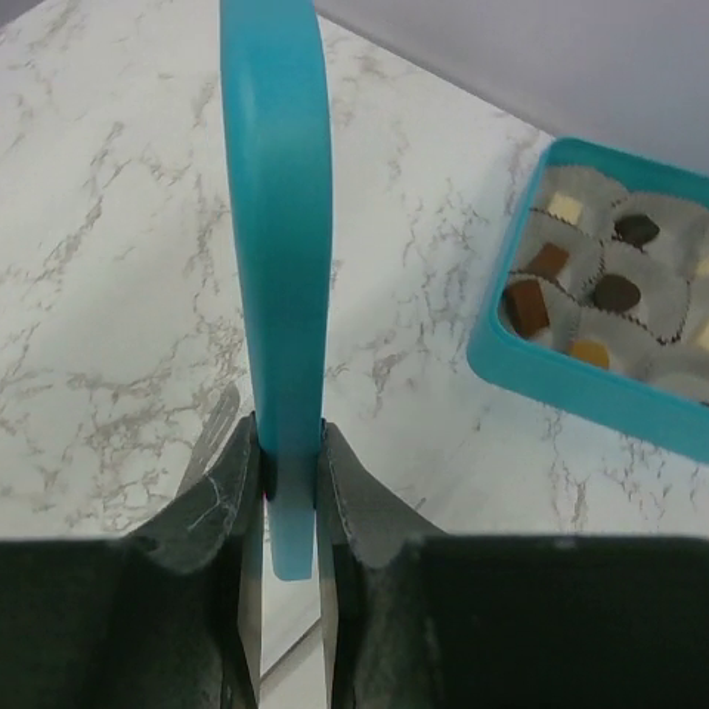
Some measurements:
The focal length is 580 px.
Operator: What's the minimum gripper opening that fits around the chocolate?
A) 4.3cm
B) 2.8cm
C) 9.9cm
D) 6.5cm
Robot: B) 2.8cm
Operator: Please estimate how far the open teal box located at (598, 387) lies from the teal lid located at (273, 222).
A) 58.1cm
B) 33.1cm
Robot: B) 33.1cm
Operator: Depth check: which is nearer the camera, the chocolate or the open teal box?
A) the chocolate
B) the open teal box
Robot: B) the open teal box
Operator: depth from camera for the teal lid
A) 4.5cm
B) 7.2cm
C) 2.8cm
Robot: B) 7.2cm
